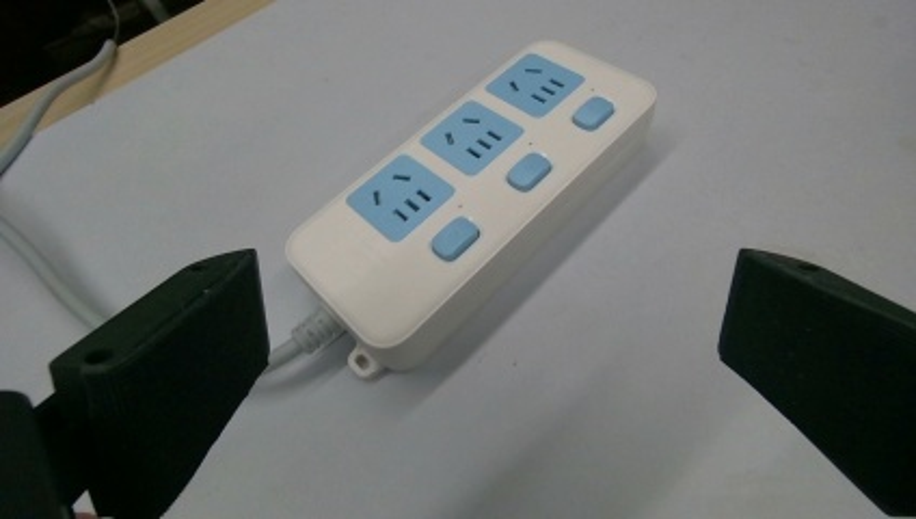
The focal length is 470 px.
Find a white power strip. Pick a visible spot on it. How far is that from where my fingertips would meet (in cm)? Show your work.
Where the fingertips would meet: pixel (500, 286), depth ≈ 11.2 cm
White power strip: pixel (472, 200), depth ≈ 18.6 cm
Forward = object depth - fingertip depth = 18.6 - 11.2 = 7.4 cm
Right of the fingertips ≈ -0.4 cm
Down from the fingertips ≈ -3.0 cm
Total distance = √(forward² + right² + down²) = √(7.4² + (-0.4)² + (-3.0)²) = 8.0 cm
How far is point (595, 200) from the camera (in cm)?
21.1
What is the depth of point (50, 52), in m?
1.295
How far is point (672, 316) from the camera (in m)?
0.177
